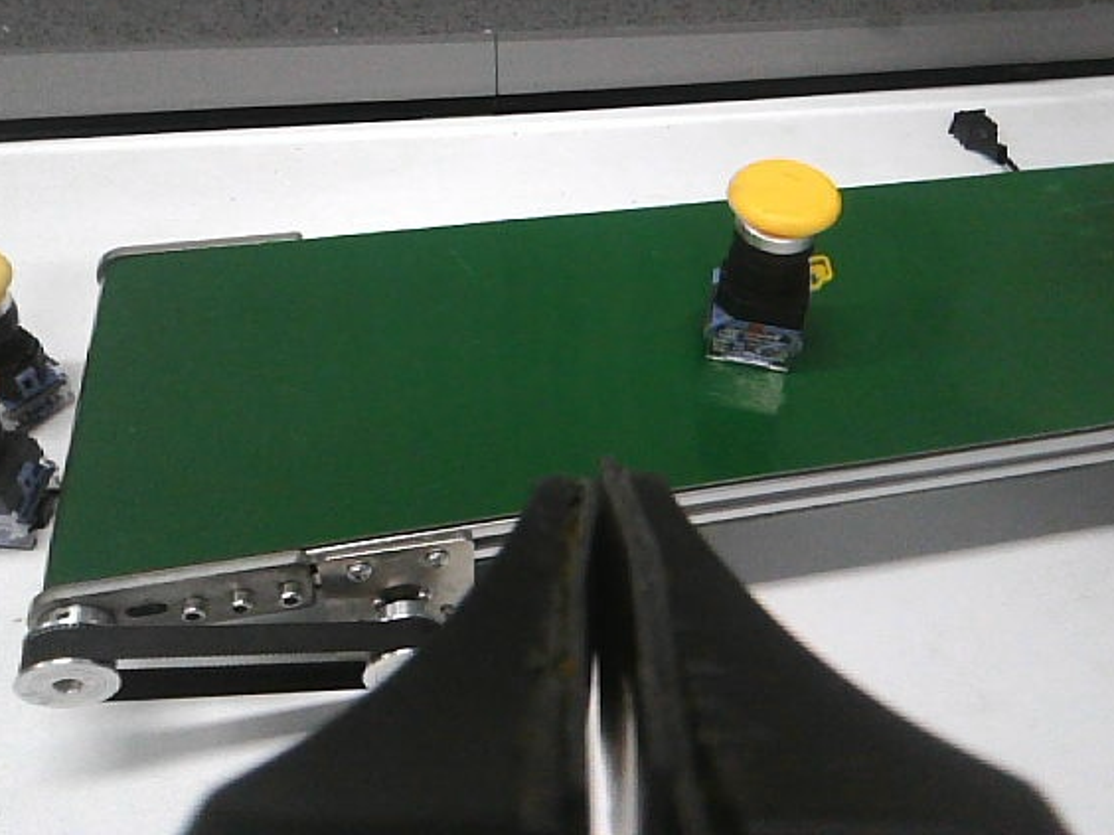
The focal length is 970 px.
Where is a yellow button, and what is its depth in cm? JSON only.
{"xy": [785, 198], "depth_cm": 33.7}
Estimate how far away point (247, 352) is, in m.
0.367
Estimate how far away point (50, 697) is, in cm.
28.6
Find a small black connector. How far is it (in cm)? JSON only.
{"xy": [974, 129], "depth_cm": 60.9}
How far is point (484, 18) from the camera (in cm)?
55.5
